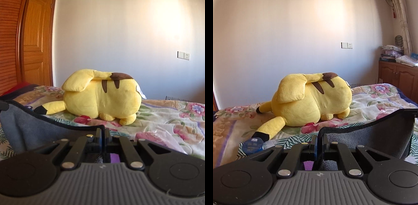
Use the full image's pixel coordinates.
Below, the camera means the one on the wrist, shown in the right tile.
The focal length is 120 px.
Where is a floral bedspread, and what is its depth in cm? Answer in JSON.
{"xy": [367, 101], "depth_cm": 71.4}
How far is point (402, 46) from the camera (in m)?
1.339
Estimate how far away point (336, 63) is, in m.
1.444
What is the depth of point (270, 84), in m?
1.331
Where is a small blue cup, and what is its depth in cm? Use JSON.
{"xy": [253, 146], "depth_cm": 27.0}
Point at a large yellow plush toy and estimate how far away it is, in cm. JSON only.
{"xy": [313, 99], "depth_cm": 49.3}
